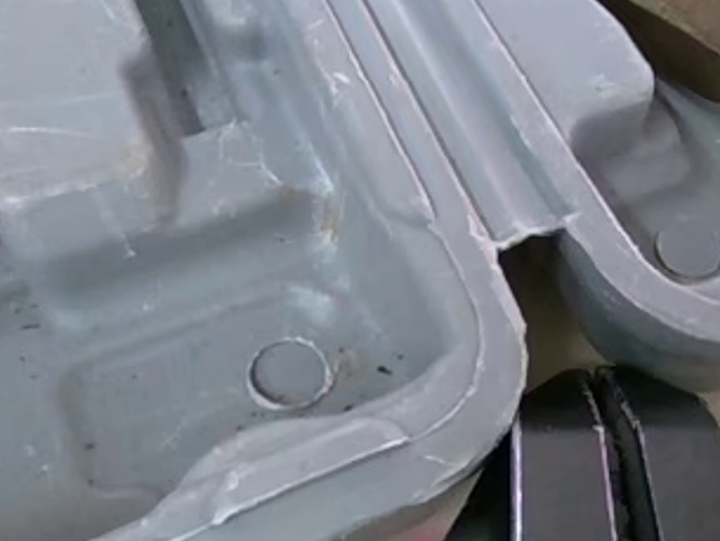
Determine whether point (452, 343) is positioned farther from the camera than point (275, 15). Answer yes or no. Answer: no
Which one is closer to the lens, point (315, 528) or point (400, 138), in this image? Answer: point (315, 528)
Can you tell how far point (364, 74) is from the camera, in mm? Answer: 96
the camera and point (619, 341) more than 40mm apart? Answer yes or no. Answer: yes
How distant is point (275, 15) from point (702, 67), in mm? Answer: 49
